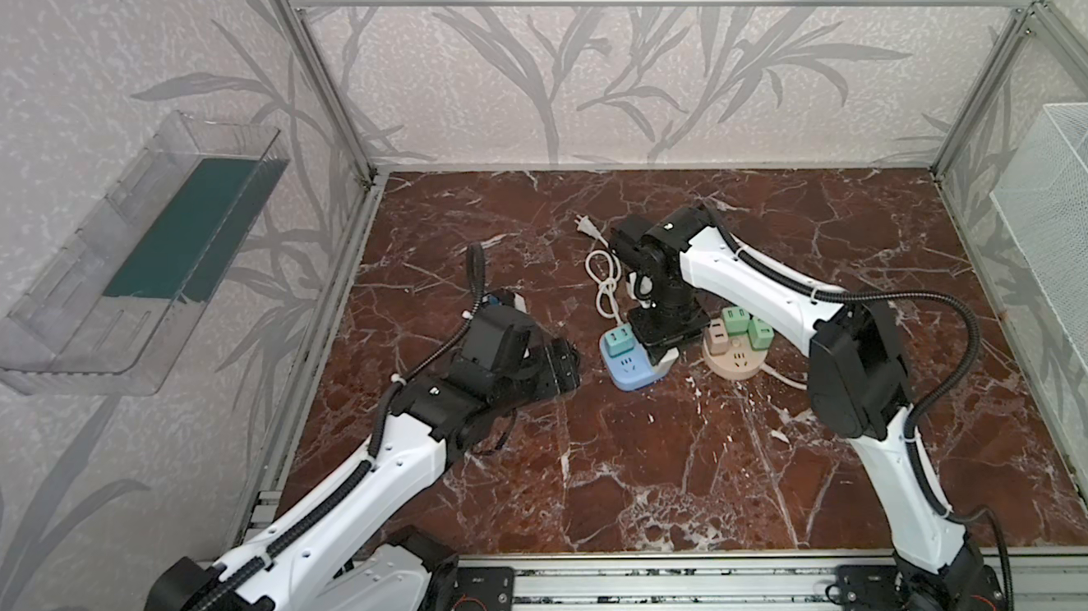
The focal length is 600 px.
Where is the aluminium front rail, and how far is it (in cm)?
(1085, 596), 76.9 cm
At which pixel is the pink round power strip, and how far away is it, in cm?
(742, 360), 93.9 cm
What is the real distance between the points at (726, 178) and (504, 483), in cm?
70.5
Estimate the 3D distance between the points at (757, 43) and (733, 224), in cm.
33.2
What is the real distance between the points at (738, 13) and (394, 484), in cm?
86.1
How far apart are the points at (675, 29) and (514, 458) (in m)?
0.741
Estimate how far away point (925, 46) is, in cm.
107.5
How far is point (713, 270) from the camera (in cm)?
65.2
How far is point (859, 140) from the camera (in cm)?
125.0
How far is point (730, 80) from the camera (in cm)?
113.1
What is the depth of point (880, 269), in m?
1.087
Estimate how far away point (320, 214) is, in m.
1.127
